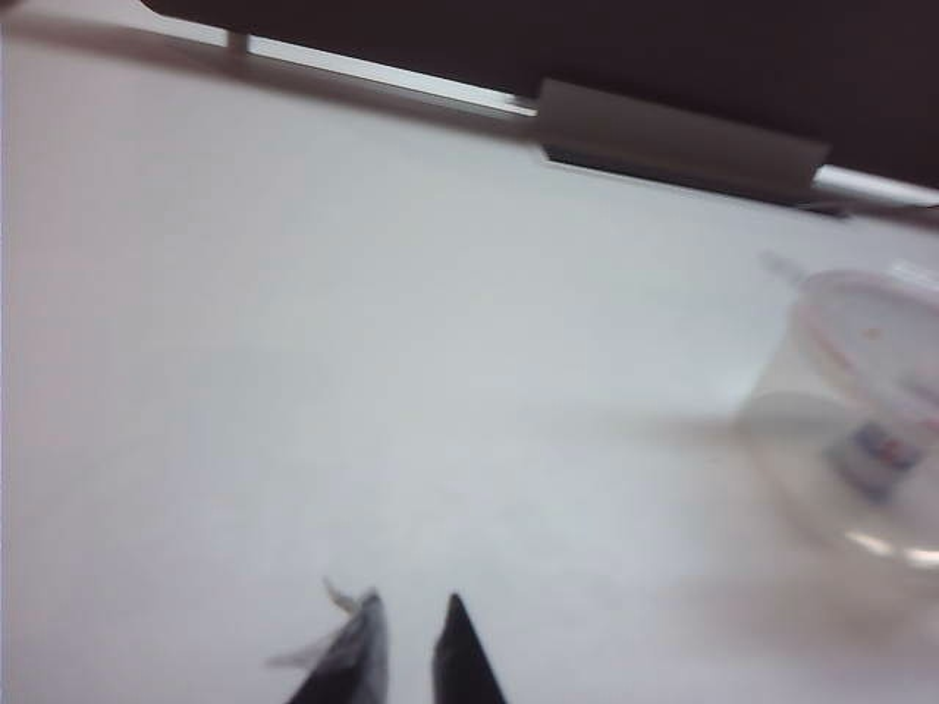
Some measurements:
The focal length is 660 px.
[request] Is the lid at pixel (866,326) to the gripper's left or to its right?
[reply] Right
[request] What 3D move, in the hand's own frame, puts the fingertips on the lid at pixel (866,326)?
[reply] Right 8.5 inches, down 3.3 inches, forward 10.4 inches
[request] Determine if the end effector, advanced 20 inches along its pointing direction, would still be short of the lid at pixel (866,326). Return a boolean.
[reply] False
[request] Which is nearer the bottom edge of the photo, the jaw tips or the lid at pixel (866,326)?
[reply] The jaw tips
